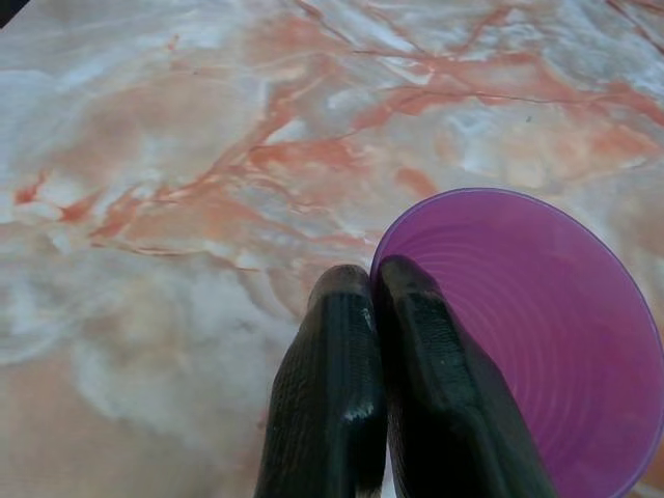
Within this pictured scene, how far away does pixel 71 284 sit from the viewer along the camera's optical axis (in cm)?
16.9

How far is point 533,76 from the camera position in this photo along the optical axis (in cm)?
33.9

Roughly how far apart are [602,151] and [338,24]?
216 mm

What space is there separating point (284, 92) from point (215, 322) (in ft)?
0.52

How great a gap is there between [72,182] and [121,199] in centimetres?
2.5

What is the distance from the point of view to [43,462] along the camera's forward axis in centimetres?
13.6

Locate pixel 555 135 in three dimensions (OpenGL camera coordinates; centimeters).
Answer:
(15.6, 8.2, -29.8)

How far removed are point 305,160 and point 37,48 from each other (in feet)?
0.55

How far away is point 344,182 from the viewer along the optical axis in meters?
0.23

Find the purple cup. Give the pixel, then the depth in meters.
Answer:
(538,331), 0.129 meters

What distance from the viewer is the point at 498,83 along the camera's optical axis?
1.051 ft

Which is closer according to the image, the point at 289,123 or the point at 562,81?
the point at 289,123

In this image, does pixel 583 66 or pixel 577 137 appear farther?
pixel 583 66

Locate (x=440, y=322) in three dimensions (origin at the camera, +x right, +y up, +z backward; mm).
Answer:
(16, -11, -67)

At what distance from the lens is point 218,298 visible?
0.587 feet

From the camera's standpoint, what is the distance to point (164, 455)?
0.14 meters

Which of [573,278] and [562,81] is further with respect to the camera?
[562,81]

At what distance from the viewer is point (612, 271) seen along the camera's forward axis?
0.11m
